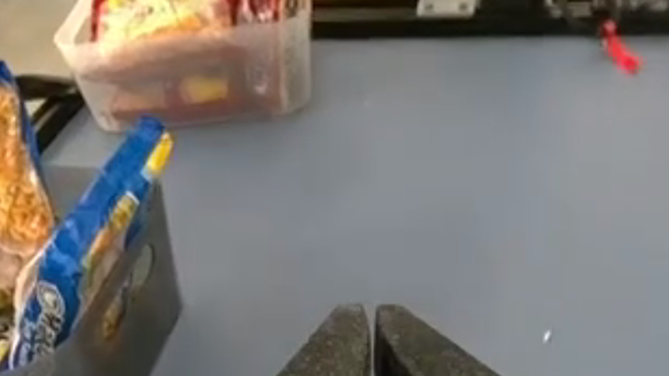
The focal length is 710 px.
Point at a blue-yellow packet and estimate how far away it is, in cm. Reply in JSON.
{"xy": [66, 272], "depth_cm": 27.0}
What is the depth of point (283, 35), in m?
0.525
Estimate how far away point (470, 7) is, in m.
0.624
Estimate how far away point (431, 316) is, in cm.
37.9
